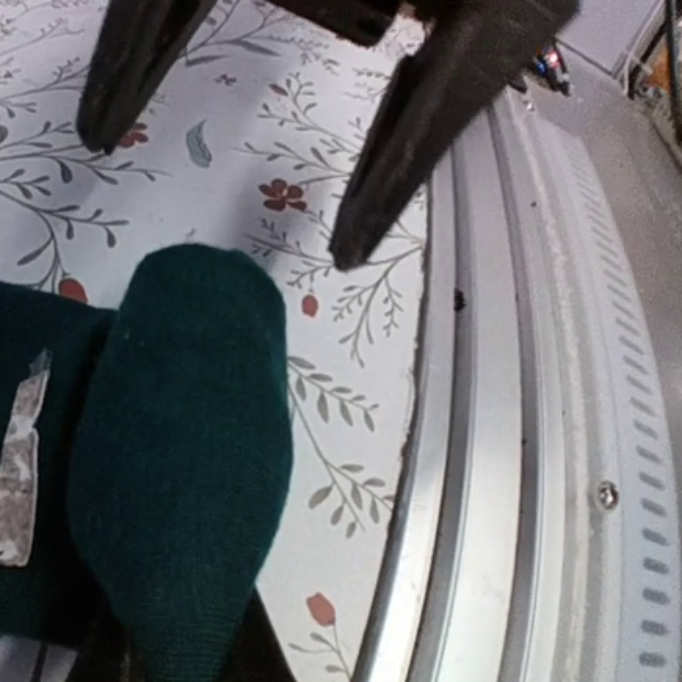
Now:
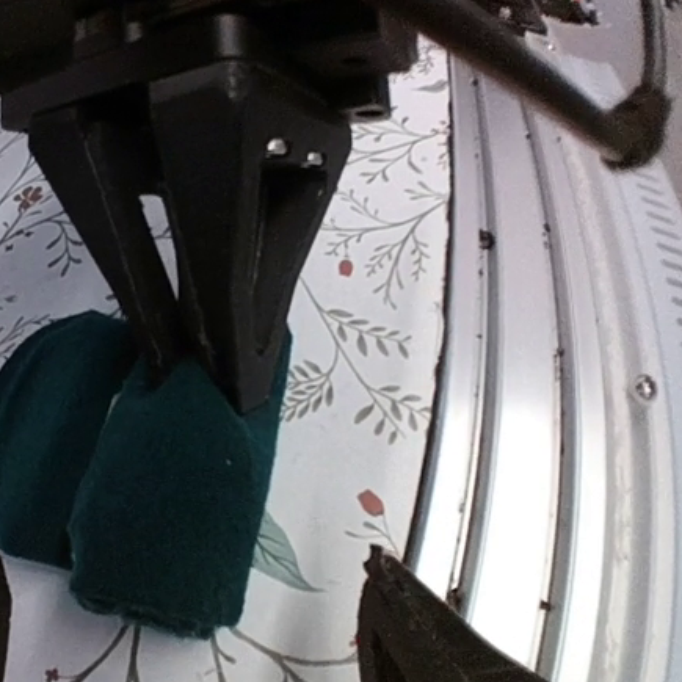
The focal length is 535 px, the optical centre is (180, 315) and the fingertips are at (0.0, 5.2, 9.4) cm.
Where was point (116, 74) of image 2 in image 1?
out of view
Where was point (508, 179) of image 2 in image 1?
[484, 236]
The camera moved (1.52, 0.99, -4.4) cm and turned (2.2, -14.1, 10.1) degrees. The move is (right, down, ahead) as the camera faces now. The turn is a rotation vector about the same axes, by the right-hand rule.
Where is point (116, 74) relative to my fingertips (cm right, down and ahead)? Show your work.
In image 1: out of view, so can't triangulate
Depth: about 10.1 cm
Right of the camera: about -1.3 cm
Down from the camera: about -4.9 cm
Offset = (right, down, depth) - fingertips = (-1.3, -4.9, 10.1) - (0.0, 5.2, 9.4) = (-1.3, -10.1, 0.7) cm
Between the fingers? no
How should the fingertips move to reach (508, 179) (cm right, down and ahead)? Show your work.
In image 1: (484, 236)
Lens distortion: too large to triangulate
Depth: about 20.8 cm
Right of the camera: about 15.0 cm
Down from the camera: about -6.2 cm
Offset = (right, down, depth) - fingertips = (15.0, -6.2, 20.8) - (0.0, 5.2, 9.4) = (15.0, -11.4, 11.4) cm
Between the fingers? no
